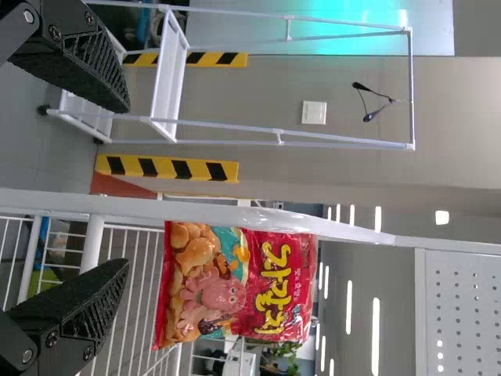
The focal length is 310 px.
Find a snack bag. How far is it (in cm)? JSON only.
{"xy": [233, 280], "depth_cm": 38.1}
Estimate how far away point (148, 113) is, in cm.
165.5
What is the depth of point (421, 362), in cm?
42.1
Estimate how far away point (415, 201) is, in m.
1.79
